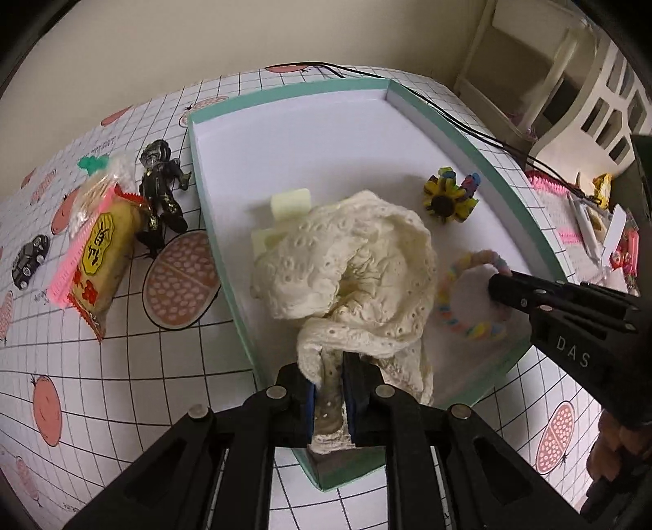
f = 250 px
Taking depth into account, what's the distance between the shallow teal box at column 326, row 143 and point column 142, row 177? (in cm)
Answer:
Best guess: 15.5 cm.
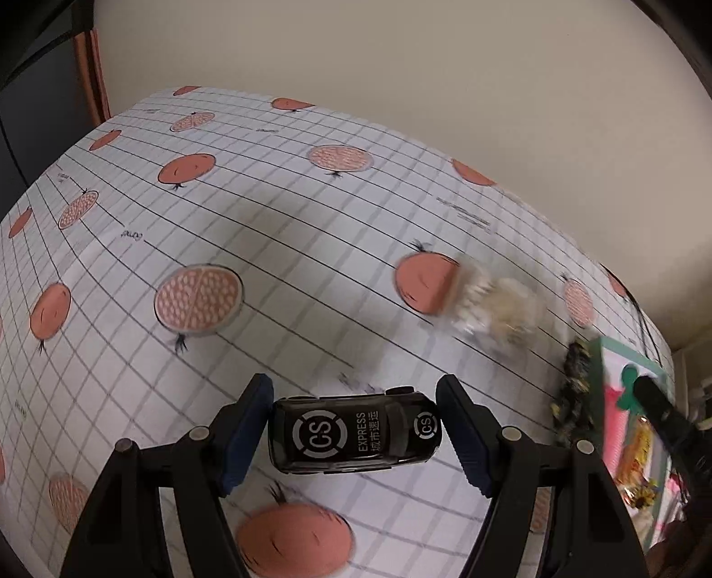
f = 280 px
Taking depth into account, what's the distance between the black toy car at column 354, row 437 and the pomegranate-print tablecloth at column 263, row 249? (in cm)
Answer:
Best guess: 16.7 cm.
